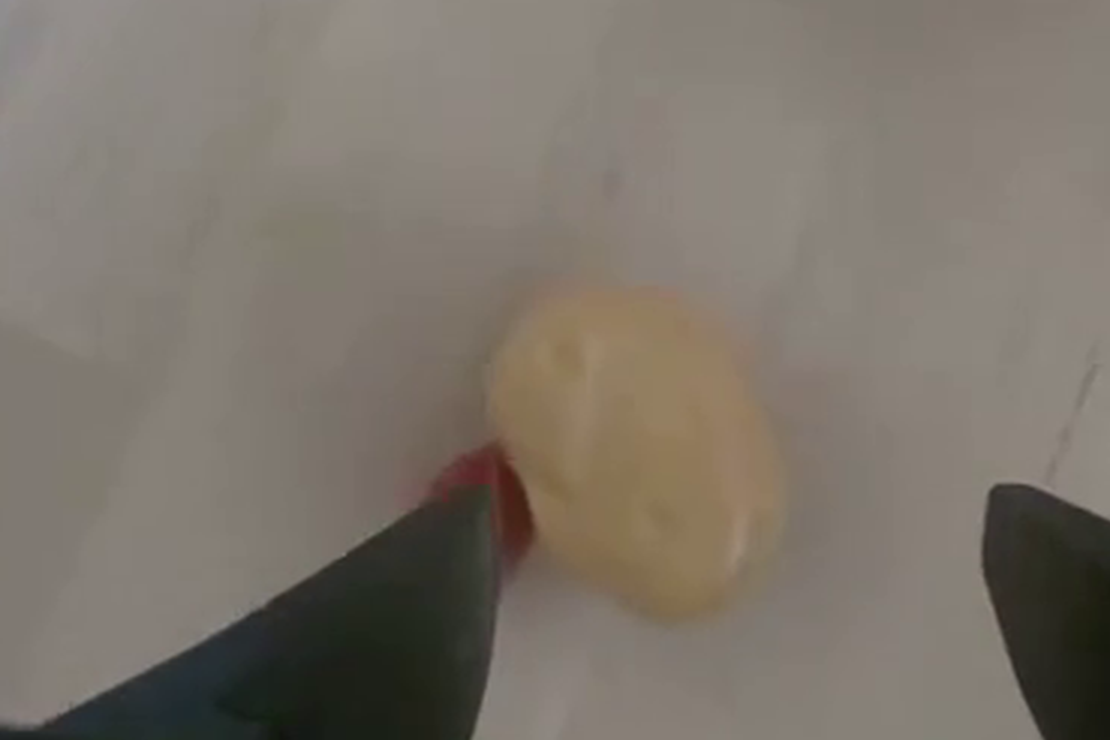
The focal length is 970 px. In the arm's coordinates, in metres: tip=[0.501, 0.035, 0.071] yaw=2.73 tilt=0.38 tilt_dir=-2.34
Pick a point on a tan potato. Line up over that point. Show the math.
Tan potato: at (630, 422)
Spot straight below the gripper: (663, 488)
Offset right in the image ≈ -0.005 m
Offset up in the image ≈ 0.010 m
Image right, in the arm's axes = (cos(yaw), sin(yaw)) = (cos(2.73), sin(2.73)) = (-0.916, 0.400)
Image up, in the arm's axes = (-sin(yaw), cos(yaw)) = (-0.400, -0.916)
Move = offset right × image right + offset up × image up = -0.005 × (-0.916, 0.400) + 0.010 × (-0.400, -0.916) = (0.001, -0.011) m
New position = tip + move = (0.501, 0.035) + (0.001, -0.011) = (0.502, 0.024) m
Distance to move = √(0.001² + (-0.011)²) = 0.011 m
Already lined up (within 0.02 m)? 0.011 < 0.02, so yes
